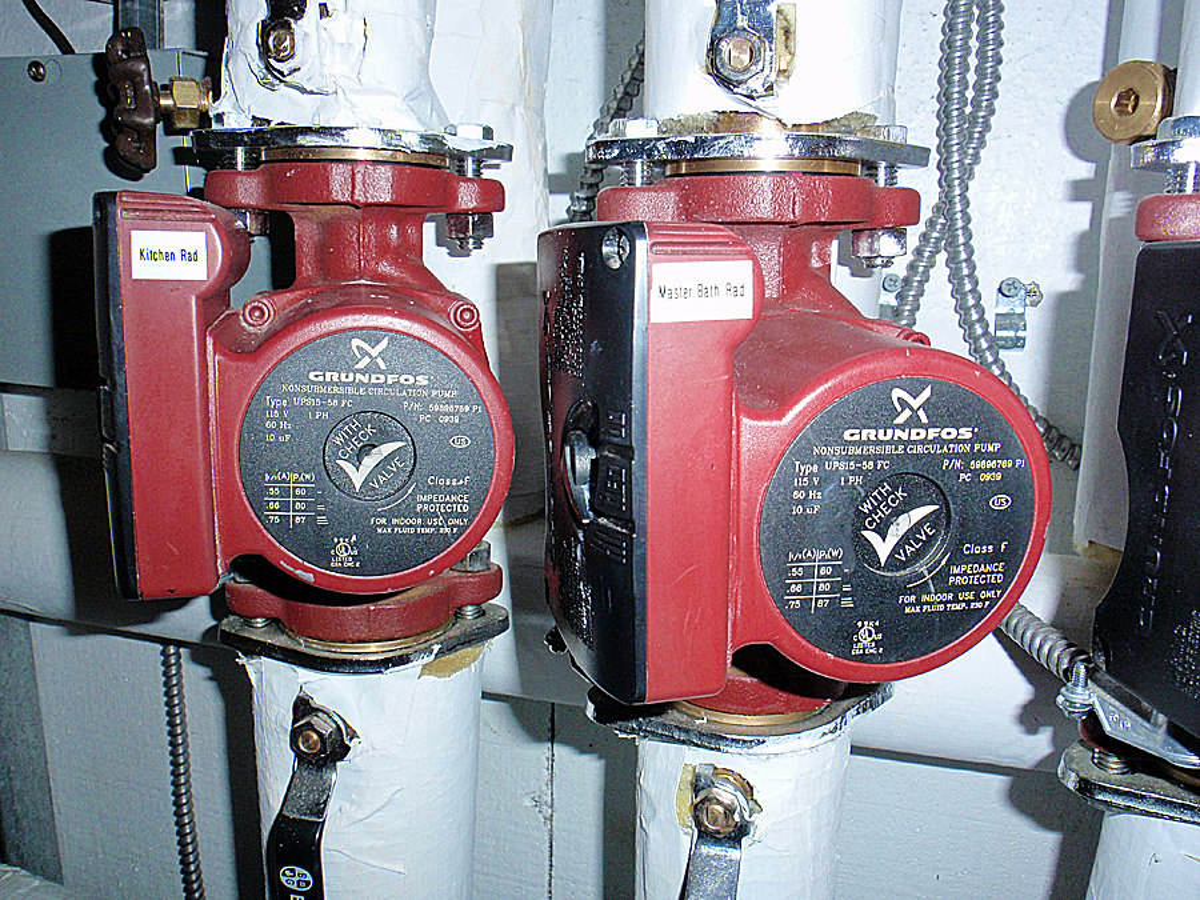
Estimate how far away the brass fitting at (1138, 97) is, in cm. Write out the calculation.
Edge pixels: (1133, 60), (1133, 143)
True size ≈ 2.5 cm
Size in the image = 143 - 60 = 83 px
Focal length ≈ 970 px
Distance = focal length × true size / size in the image = 970 × 2.5 / 83 = 29.2 cm
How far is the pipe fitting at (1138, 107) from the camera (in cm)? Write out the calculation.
Edge pixels: (1132, 60), (1132, 143)
True size ≈ 2.5 cm
Size in the image = 143 - 60 = 83 px
Distance = focal length × true size / size in the image = 970 × 2.5 / 83 = 29.2 cm
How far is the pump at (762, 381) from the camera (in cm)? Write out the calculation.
Edge pixels: (795, 128), (795, 710)
True size ≈ 17.3 cm
Size in the image = 710 - 128 = 582 px
Distance = focal length × true size / size in the image = 970 × 17.3 / 582 = 28.8 cm
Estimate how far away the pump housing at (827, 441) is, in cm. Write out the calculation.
Edge pixels: (793, 173), (793, 712)
True size ≈ 16.0 cm
Size in the image = 712 - 173 = 539 px
Distance = focal length × true size / size in the image = 970 × 16.0 / 539 = 28.8 cm
